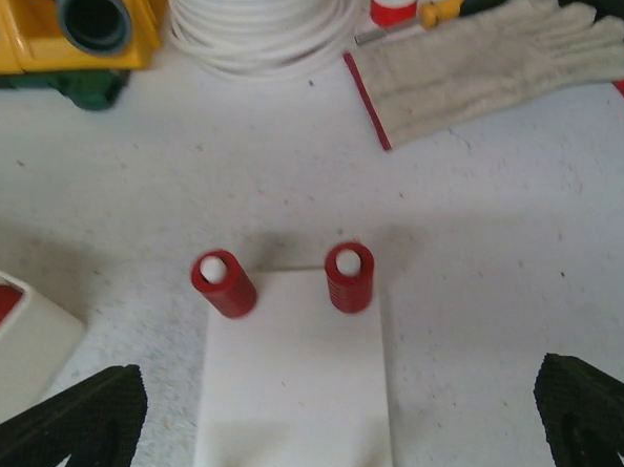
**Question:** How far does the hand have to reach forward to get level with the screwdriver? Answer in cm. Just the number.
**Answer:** 41.6

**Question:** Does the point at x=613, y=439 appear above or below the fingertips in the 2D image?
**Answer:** below

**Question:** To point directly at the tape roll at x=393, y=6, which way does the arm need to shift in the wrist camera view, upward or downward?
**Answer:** up

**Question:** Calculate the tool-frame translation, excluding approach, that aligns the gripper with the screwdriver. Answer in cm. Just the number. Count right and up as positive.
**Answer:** (12.4, 10.0)

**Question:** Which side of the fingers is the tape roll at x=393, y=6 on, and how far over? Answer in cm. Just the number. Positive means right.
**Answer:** 5.8

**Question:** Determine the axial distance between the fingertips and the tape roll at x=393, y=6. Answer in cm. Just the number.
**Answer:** 41.1

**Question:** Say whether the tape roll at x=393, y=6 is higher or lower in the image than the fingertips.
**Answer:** higher

